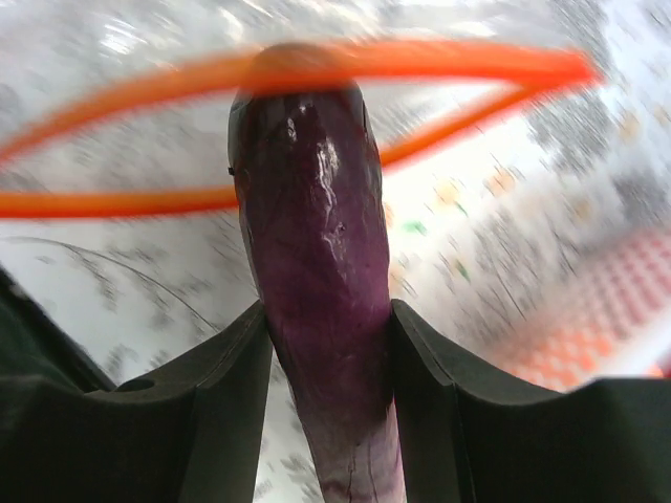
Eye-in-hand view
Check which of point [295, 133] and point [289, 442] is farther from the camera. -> Point [289, 442].
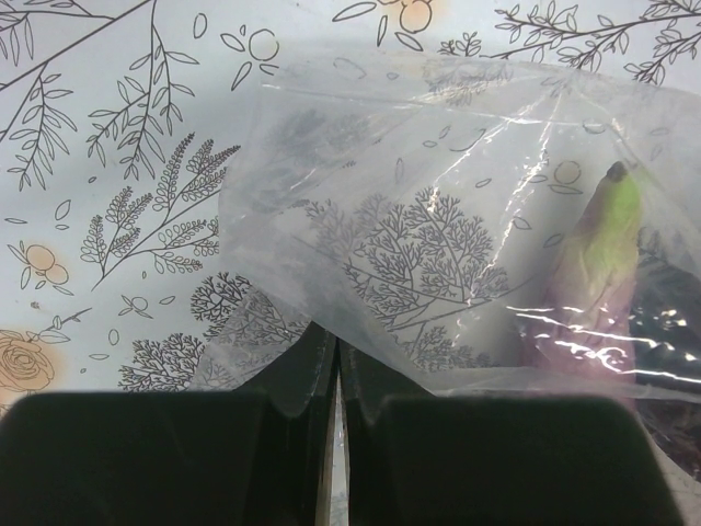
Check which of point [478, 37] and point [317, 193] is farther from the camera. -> Point [317, 193].
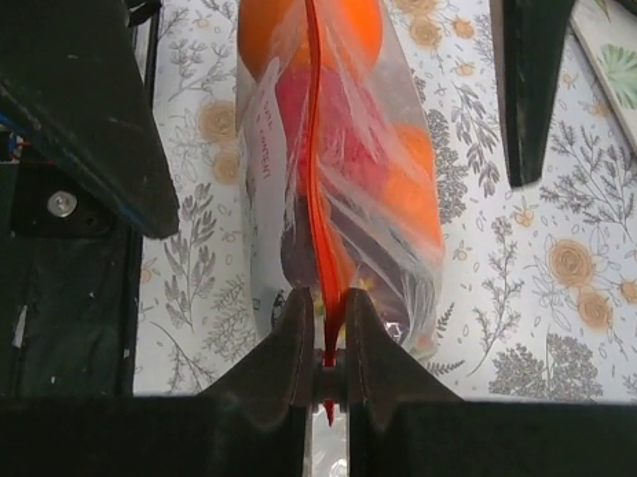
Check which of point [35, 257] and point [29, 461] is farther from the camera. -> Point [35, 257].
